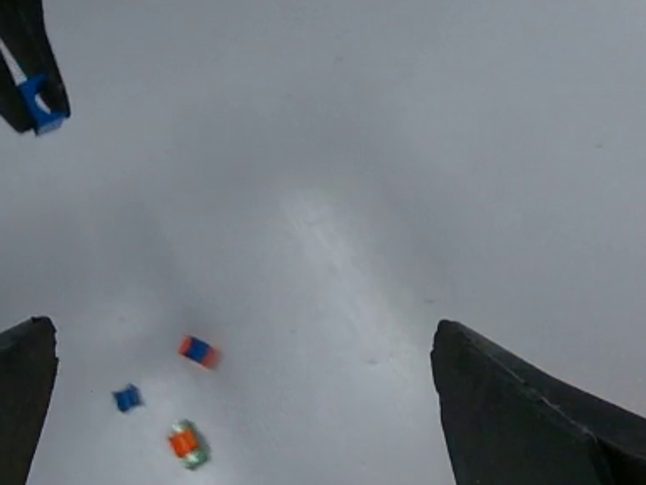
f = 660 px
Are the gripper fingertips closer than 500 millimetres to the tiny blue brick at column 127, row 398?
Yes.
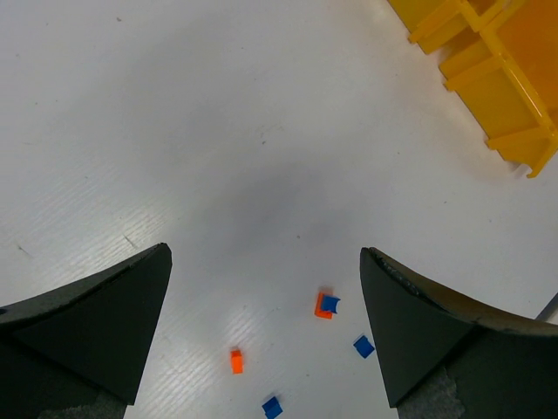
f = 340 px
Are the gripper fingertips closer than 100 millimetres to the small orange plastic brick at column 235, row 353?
No.
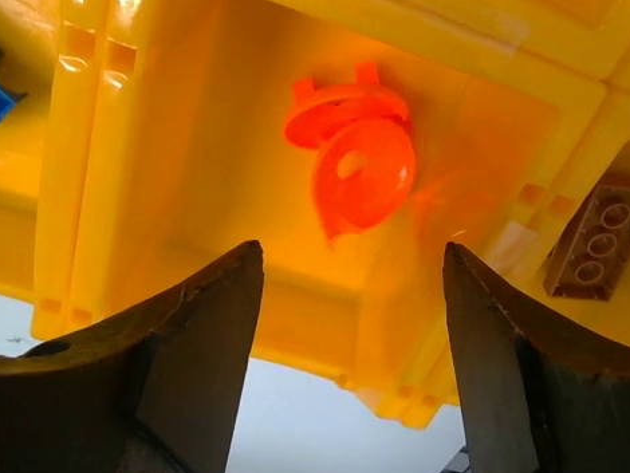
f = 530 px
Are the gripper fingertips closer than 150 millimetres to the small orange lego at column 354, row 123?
Yes.
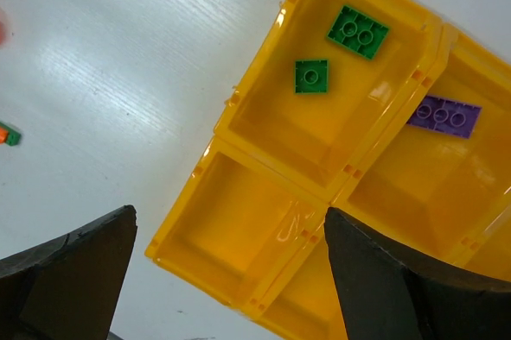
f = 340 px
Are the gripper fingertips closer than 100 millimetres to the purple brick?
No.
